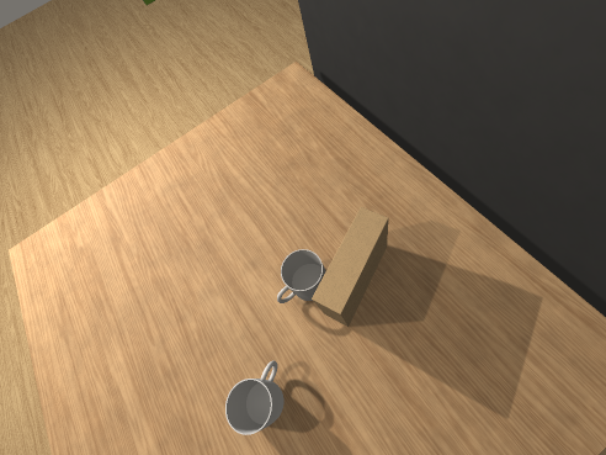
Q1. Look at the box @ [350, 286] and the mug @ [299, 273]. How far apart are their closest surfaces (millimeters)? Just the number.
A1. 21

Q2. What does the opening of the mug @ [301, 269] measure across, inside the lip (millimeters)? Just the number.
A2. 88

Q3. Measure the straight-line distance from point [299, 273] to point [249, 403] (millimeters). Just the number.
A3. 298

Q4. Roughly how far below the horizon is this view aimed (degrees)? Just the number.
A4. 63

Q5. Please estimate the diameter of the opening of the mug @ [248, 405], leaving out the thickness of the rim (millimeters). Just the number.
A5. 86

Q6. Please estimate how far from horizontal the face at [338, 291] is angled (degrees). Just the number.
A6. 0

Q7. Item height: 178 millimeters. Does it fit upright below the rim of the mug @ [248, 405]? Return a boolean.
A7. false

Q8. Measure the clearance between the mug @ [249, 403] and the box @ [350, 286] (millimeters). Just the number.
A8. 139

